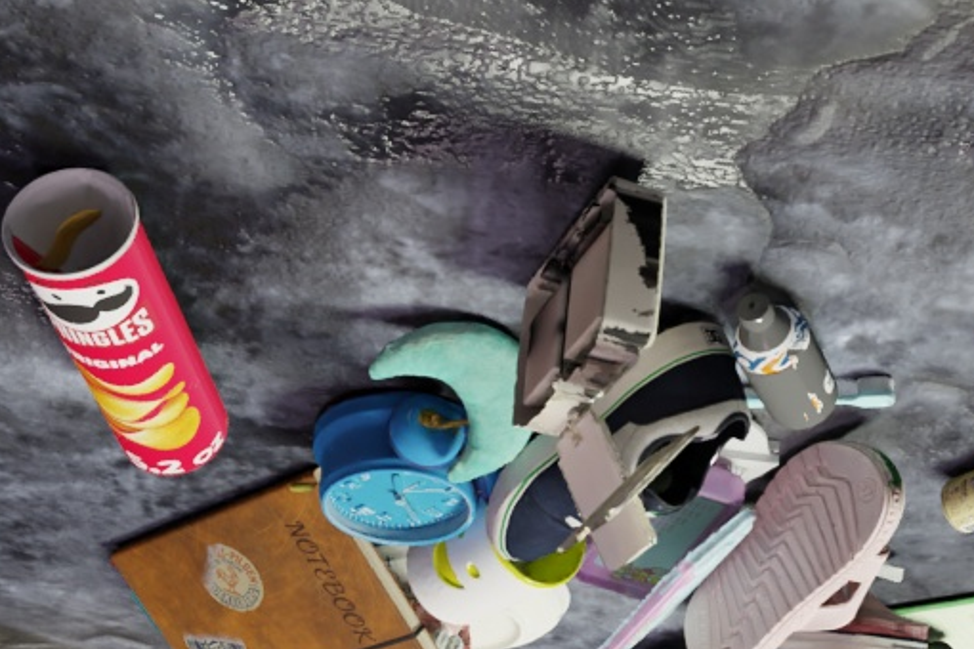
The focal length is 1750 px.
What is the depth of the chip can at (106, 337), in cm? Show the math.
Opposite edges: (42, 175), (208, 461)
Physical size across the line of sight ~ 19.0 cm
Apparent size = sqrt((208 - 42)**2 + (461 - 175)**2) = 331 px
Distance = focal length * physical size / apparent size = 1750 * 19.0 / 331 = 100.5 cm
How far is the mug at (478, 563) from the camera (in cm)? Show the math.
Opposite edges: (404, 567), (578, 567)
Physical size across the line of sight ~ 12.2 cm
Apparent size = 578 - 404 = 174 px
Distance = focal length * physical size / apparent size = 1750 * 12.2 / 174 = 122.7 cm
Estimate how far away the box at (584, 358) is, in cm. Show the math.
Opposite edges: (618, 180), (606, 565)
Physical size across the line of sight ~ 20.5 cm
Apparent size = sqrt((618 - 606)**2 + (565 - 180)**2) = 385 px
Distance = focal length * physical size / apparent size = 1750 * 20.5 / 385 = 93.2 cm
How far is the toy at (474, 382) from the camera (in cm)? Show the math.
Opposite edges: (409, 331), (511, 461)
Physical size across the line of sight ~ 9.9 cm
Apparent size = sqrt((511 - 409)**2 + (461 - 331)**2) = 165 px
Distance = focal length * physical size / apparent size = 1750 * 9.9 / 165 = 105.0 cm
